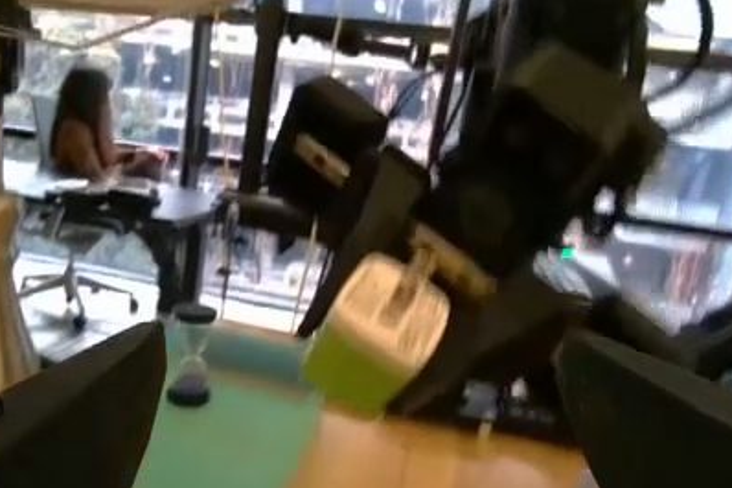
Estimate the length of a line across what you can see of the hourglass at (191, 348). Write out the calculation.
Physical span ≈ 10.7 cm
Opposite edges: (188, 406), (195, 305)
Apparent span = √((195 - 188)² + (406 - 305)²) = 101 px
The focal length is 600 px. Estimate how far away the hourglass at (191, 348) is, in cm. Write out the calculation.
Depth = focal length × physical span / apparent span = 600 × 10.7 / 101 = 63.6 cm
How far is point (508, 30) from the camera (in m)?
0.27
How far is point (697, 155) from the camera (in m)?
3.00
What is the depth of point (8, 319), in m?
0.32
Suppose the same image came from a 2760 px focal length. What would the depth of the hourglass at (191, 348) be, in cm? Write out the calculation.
Depth = focal length × physical span / apparent span = 2760 × 10.7 / 101 = 292.4 cm
